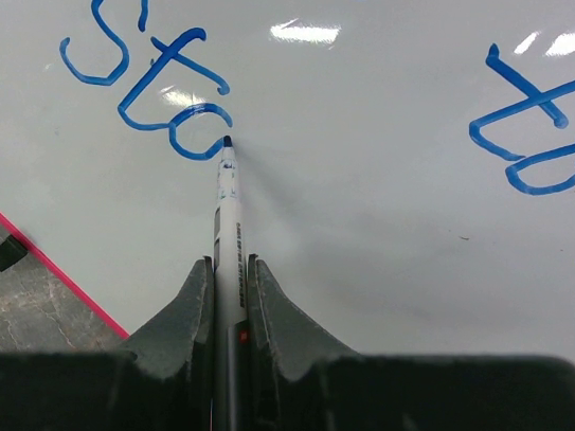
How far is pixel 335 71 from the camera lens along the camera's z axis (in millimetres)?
155

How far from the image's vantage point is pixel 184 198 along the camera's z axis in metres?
0.197

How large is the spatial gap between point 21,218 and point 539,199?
0.236 metres

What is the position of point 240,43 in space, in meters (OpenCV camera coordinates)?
(-0.016, -0.059, 0.157)

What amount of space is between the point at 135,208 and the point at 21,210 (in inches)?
2.83

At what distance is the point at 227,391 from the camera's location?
9.8 cm

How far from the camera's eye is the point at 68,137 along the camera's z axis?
196mm

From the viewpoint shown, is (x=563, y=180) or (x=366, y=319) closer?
(x=563, y=180)

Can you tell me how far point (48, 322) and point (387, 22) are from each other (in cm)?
25.5

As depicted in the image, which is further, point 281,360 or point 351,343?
point 351,343

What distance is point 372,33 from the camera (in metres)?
0.146

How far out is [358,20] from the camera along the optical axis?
146 mm

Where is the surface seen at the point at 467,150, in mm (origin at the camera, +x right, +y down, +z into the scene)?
(59, -21, 159)

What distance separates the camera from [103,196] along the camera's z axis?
208mm

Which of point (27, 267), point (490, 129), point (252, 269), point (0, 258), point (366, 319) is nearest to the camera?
point (252, 269)

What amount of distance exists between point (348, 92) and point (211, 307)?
9.2 cm

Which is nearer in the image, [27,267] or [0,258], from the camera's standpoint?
[0,258]

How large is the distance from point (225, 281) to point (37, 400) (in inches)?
3.87

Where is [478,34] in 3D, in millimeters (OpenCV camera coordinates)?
(55, -53, 141)

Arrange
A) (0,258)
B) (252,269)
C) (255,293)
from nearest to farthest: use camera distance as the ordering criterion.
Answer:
(255,293) < (252,269) < (0,258)

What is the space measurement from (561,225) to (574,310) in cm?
3.8

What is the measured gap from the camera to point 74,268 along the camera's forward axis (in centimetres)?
24.1

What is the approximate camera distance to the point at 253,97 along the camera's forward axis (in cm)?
16.6
